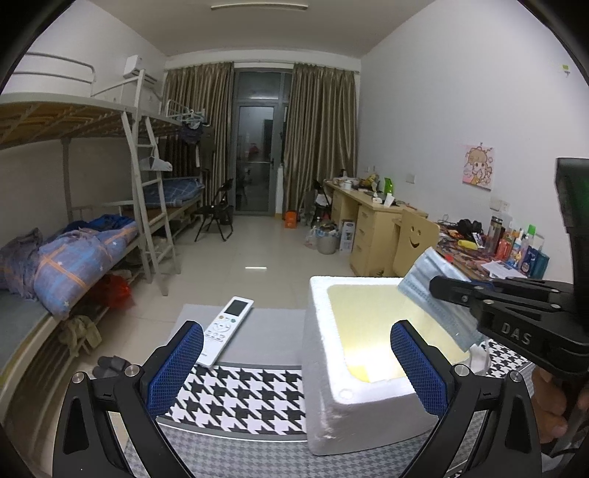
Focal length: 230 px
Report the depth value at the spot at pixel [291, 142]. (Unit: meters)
3.28 m

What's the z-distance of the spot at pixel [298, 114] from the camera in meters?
3.10 m

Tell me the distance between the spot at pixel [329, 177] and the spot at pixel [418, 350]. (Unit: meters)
3.76 m

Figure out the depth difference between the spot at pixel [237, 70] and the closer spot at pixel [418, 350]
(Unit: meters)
2.66 m

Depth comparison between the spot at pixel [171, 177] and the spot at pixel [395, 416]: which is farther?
The spot at pixel [171, 177]

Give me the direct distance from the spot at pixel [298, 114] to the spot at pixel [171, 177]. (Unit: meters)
2.31 m

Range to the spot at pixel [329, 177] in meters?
3.56 m

